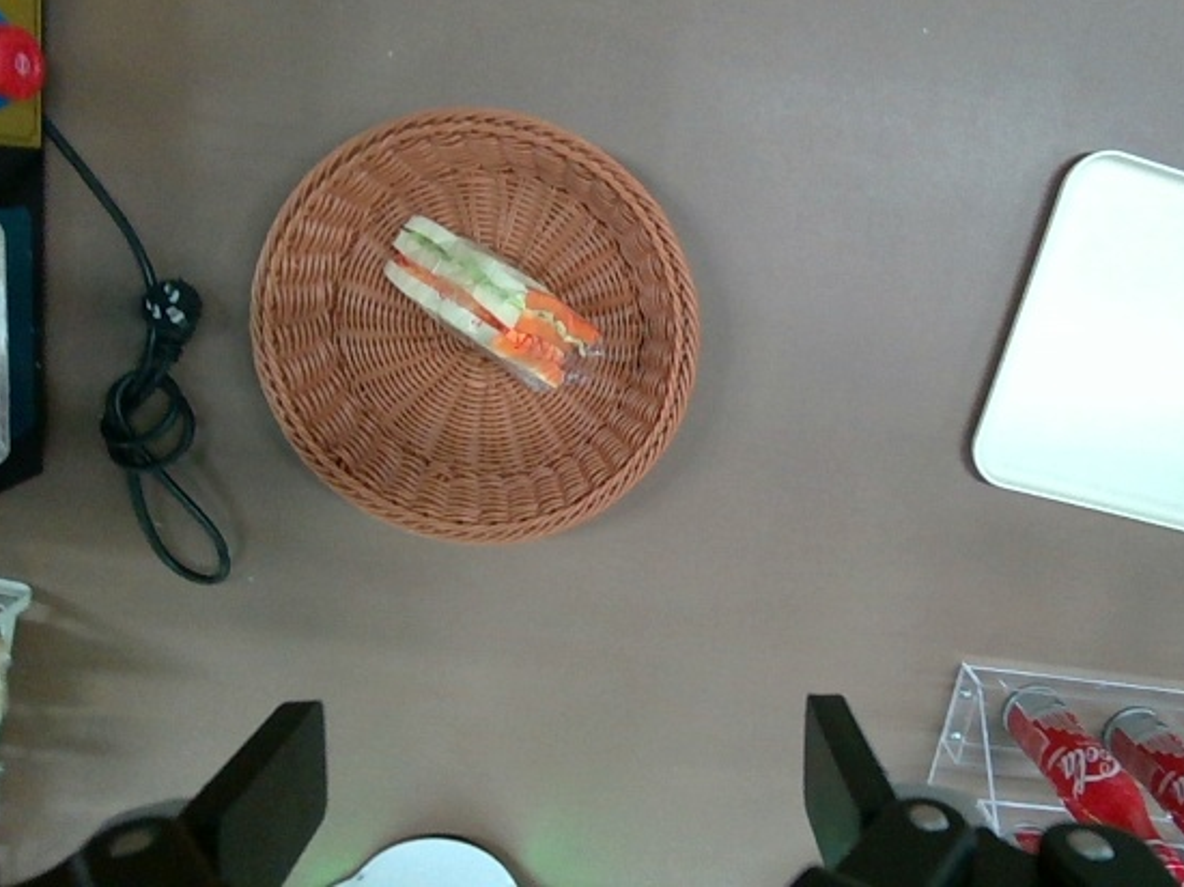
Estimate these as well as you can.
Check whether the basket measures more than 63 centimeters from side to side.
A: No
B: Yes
A
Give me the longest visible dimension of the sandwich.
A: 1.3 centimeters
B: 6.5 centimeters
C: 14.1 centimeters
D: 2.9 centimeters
C
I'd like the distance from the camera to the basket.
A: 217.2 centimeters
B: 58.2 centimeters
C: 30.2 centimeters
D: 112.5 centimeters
B
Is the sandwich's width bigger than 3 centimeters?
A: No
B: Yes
B
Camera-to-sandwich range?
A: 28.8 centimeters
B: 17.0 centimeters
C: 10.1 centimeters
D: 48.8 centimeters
D
